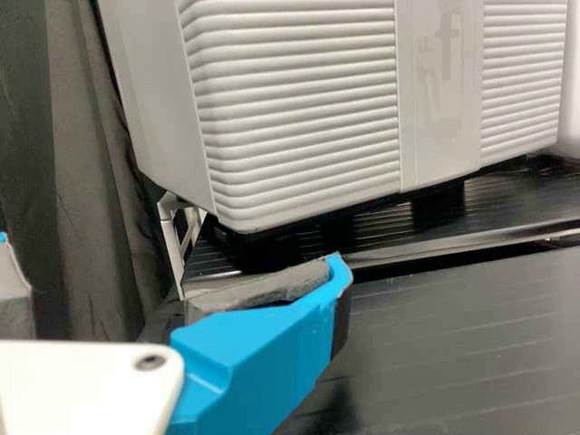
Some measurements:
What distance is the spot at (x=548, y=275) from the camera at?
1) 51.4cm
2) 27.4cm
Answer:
2
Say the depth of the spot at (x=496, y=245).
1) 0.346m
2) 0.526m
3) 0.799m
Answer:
1
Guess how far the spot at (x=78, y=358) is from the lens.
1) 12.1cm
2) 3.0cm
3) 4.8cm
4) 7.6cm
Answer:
4
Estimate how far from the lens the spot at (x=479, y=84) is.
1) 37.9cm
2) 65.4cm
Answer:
1
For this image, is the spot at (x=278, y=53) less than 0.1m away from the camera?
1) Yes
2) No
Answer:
2
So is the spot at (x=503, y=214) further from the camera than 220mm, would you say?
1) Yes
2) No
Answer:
1
